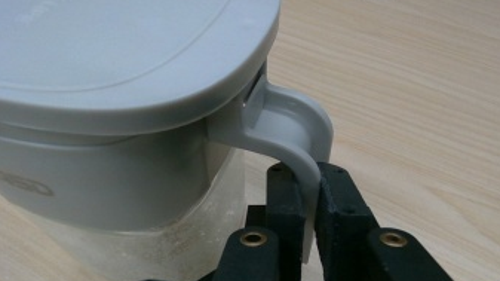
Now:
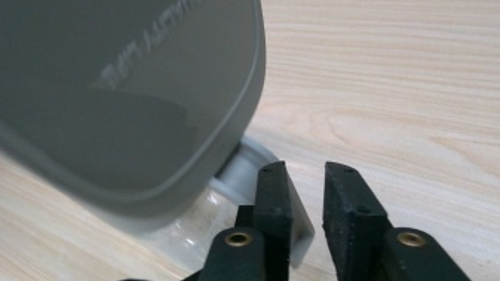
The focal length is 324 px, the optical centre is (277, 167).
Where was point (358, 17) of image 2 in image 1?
[355, 47]
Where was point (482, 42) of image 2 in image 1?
[471, 103]
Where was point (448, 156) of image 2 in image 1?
[444, 210]
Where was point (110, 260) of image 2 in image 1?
[12, 277]
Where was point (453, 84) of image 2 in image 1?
[446, 136]
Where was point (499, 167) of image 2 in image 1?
[492, 230]
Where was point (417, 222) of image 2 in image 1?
hidden
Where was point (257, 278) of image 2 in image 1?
on the gripper
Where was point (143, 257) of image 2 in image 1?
[65, 279]
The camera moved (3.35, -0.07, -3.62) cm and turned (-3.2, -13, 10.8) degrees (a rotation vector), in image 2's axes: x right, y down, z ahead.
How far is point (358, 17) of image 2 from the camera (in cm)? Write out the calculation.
Match in image 1: (355, 47)
Lens distortion: small
Corrected for the turn = (355, 47) rotated by (3.2, 13, -10.8) degrees = (412, -6)
Parallax in x = 412 - 358 = 54 px
Pixels from centre = 412 - 277 = 135 px
Depth = (focal length × move right - pixels from centre × move ahead) / parallax = (324 × 3.35 - 135 × (-3.62)) / 54 = (1085.4 - (-488.7)) / 54 = 1574.1 / 54 = 29.1 cm
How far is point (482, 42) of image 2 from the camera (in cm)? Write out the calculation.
Match in image 1: (471, 103)
Lens distortion: small
Corrected for the turn = (471, 103) rotated by (3.2, 13, -10.8) degrees = (571, 20)
Parallax in x = 571 - 482 = 89 px
Pixels from centre = 571 - 277 = 294 px
Depth = (focal length × move right - pixels from centre × move ahead) / parallax = (324 × 3.35 - 294 × (-3.62)) / 89 = (1085.4 - (-1064.28)) / 89 = 2149.68 / 89 = 24.2 cm
